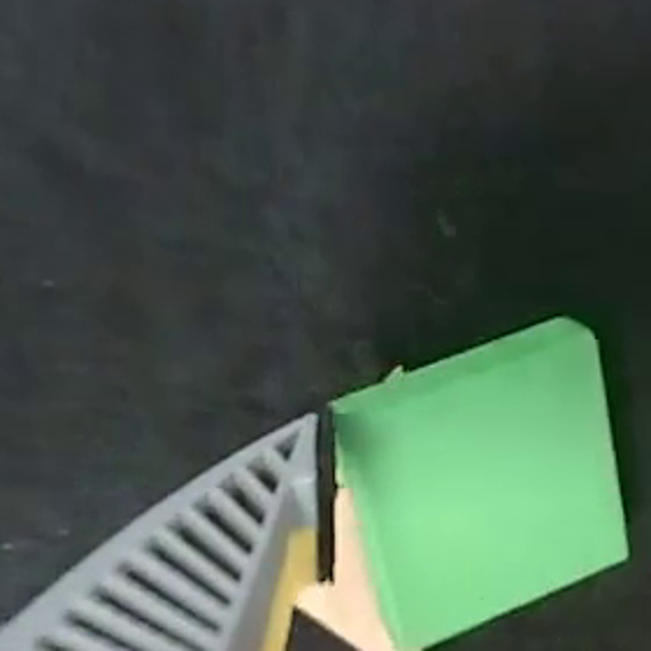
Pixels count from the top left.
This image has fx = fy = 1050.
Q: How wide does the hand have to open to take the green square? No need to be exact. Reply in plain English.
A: To grasp the green square, the gripper must open about 34 mm.
